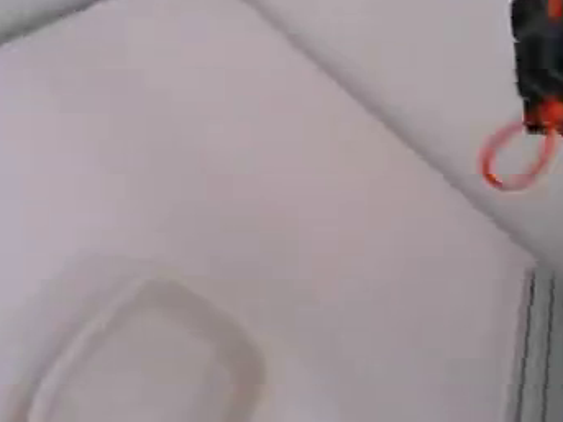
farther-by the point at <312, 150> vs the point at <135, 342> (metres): 0.311
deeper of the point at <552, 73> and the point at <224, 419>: point at <224, 419>
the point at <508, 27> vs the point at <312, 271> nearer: point at <312, 271>
